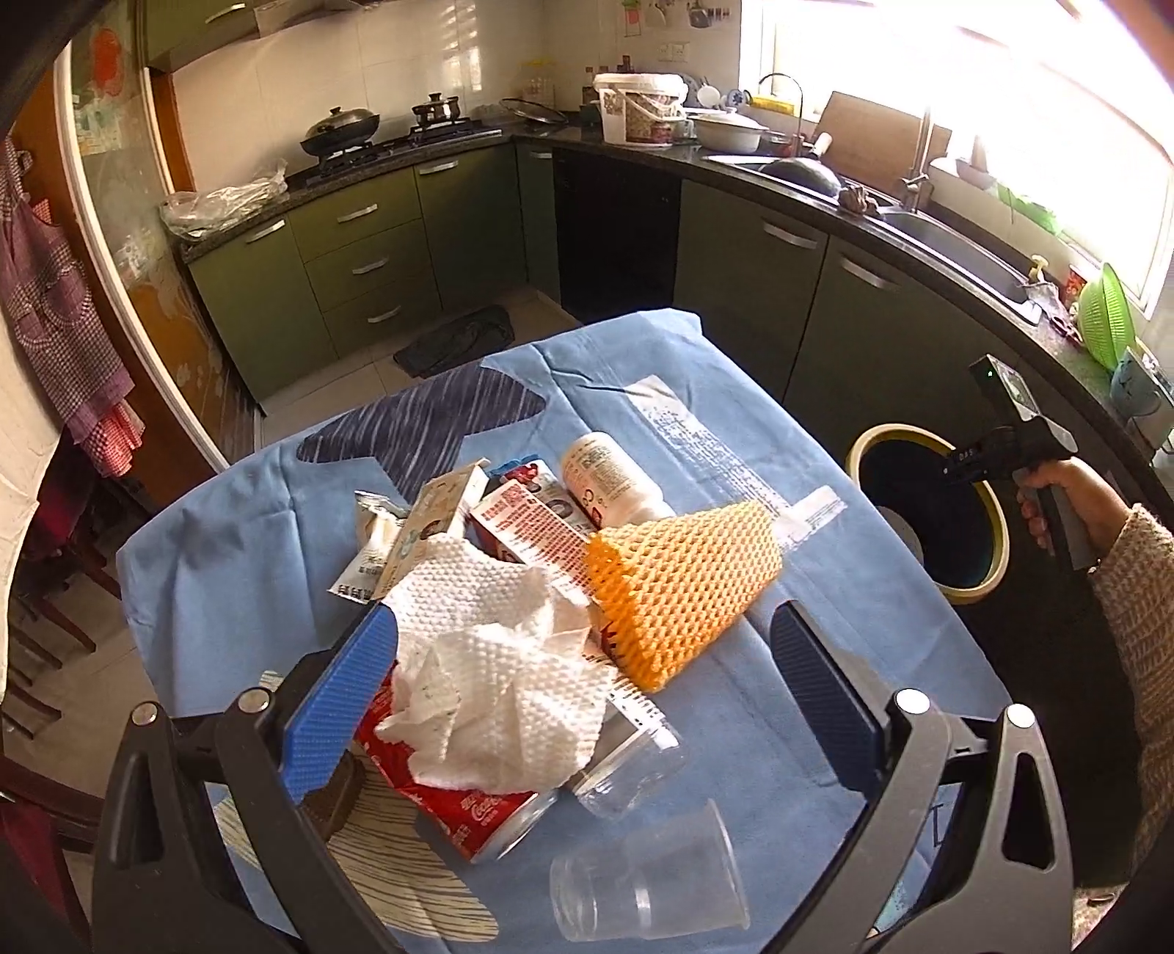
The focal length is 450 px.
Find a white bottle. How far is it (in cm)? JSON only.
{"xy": [610, 470], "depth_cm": 29.3}
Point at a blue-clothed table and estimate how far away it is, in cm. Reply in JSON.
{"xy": [771, 705], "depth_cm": 23.3}
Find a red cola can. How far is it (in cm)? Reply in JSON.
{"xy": [470, 808], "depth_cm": 15.6}
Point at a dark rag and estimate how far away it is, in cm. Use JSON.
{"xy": [456, 338], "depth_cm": 173.9}
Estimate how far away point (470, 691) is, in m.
0.159
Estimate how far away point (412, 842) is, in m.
0.184
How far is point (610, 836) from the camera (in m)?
0.191
